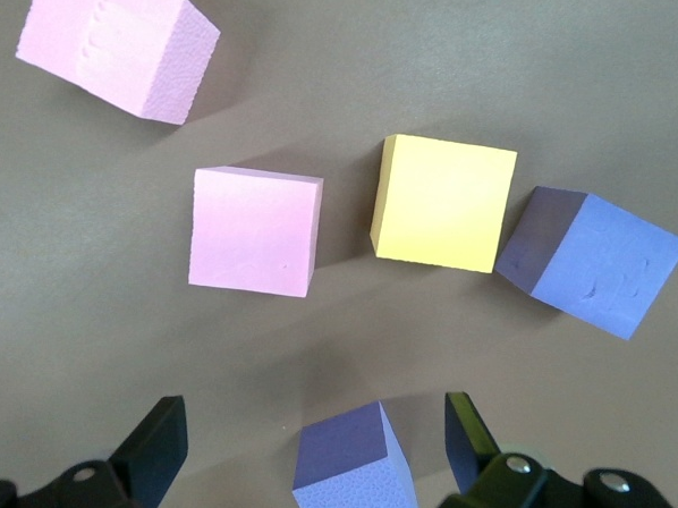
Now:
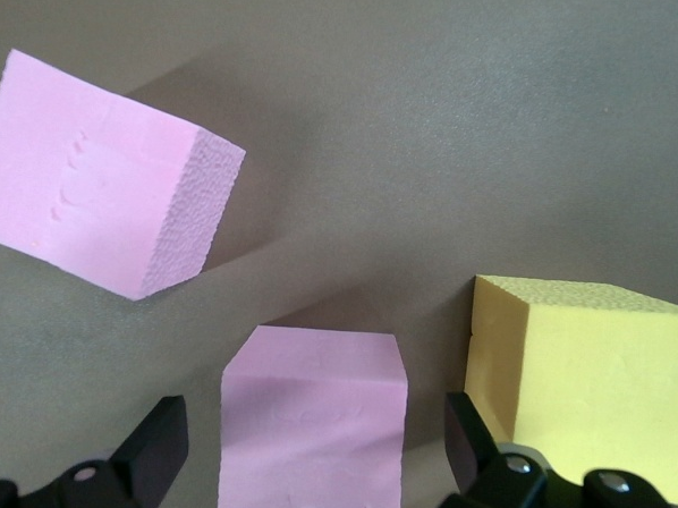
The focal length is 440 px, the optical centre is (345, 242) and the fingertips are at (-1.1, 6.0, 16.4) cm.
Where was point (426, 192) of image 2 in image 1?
[353, 71]
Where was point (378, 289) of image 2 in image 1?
[313, 144]
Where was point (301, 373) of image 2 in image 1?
[248, 177]
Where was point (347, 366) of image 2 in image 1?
[281, 179]
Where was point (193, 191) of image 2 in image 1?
[179, 48]
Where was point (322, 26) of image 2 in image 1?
out of view
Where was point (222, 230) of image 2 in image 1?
[201, 92]
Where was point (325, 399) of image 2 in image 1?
[263, 192]
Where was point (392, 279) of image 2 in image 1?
[324, 136]
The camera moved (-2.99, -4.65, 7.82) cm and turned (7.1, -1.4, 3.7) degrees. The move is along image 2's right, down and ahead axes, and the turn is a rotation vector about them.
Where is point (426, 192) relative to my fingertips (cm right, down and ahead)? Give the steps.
In image 1: (353, 71)
Lens distortion: small
Corrected for the turn = (353, 71) rotated by (-7.1, 1.4, -3.7) degrees = (354, 131)
Disparity in x = 354 - 426 = -72 px
Pixels from centre = 354 - 345 = 9 px
Depth = (focal length * move right - pixels from centre * move ahead) / disparity = (440 * (-2.99) - 9 * 7.82) / (-72) = (-1315.6 - 70.38) / (-72) = -1385.98 / (-72) = 19.2 cm
Right of the camera = (x - centre x) * depth / focal length = (426 - 345) * 19.2 / 440 = 3.5 cm
Down from the camera = (y - centre y) * depth / focal length = (192 - 242) * 19.2 / 440 = -2.2 cm
Offset = (right, down, depth) - fingertips = (3.5, -2.2, 19.2) - (-1.1, 6.0, 16.4) = (4.6, -8.2, 2.8) cm
Would the fingertips close on that exact spot? no
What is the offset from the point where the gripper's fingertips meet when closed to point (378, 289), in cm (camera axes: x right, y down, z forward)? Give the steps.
In image 1: (313, 144)
Lens distortion: small
Corrected for the turn = (313, 144) rotated by (-7.1, 1.4, -3.7) degrees = (320, 202)
Disparity in y = 202 - 289 = -87 px
Pixels from centre = 202 - 242 = -40 px
Depth = (focal length * move down - pixels from centre * move ahead) / disparity = (440 * (-4.65) - (-40) * 7.82) / (-87) = (-2046 - (-312.8)) / (-87) = -1733.2 / (-87) = 19.9 cm
Right of the camera = (x - centre x) * depth / focal length = (378 - 345) * 19.9 / 440 = 1.5 cm
Down from the camera = (y - centre y) * depth / focal length = (289 - 242) * 19.9 / 440 = 2.1 cm
Offset = (right, down, depth) - fingertips = (1.5, 2.1, 19.9) - (-1.1, 6.0, 16.4) = (2.6, -3.9, 3.5) cm
Would the fingertips close on that exact spot? no
